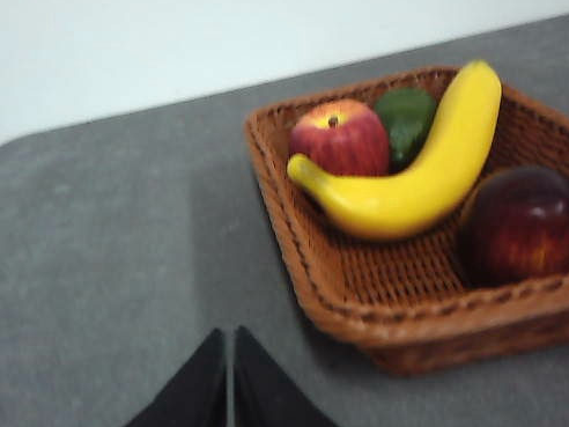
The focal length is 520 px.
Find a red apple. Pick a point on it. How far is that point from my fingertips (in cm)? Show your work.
Where the fingertips would meet: at (234, 343), depth ≈ 12.3 cm
Red apple: at (341, 134), depth ≈ 34.2 cm
Ahead = object depth - fingertip depth = 34.2 - 12.3 = 21.9 cm
Right of the fingertips ≈ 7.1 cm
Down from the fingertips ≈ -8.3 cm
Straight-line distance = √(ahead² + right² + down²) = √(21.9² + 7.1² + (-8.3)²) = 24.5 cm
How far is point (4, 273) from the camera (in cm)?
42.0
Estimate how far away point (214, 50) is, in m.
0.687
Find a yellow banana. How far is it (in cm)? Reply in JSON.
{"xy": [390, 207], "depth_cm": 31.0}
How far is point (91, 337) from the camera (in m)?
0.332
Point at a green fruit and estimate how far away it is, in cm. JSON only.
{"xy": [405, 109], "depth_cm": 38.6}
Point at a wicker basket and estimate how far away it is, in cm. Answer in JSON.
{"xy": [423, 326], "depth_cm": 20.7}
